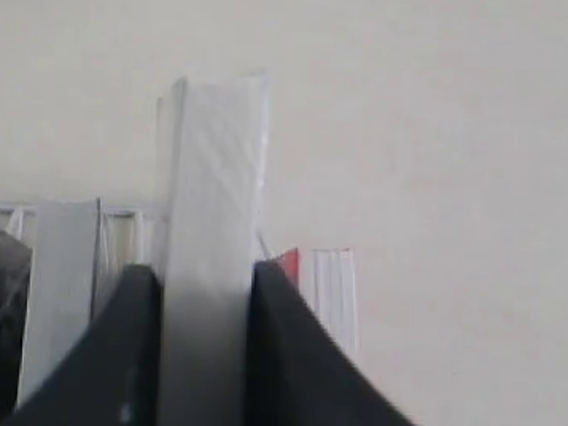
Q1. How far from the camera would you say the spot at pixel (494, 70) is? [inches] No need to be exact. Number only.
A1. 19

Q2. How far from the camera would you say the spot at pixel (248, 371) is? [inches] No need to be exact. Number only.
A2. 4

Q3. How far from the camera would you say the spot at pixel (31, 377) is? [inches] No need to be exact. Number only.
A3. 8

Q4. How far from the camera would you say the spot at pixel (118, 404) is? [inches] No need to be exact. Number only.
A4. 3

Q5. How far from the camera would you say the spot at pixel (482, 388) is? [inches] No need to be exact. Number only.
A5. 18

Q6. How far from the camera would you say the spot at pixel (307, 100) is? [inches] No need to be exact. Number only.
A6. 18

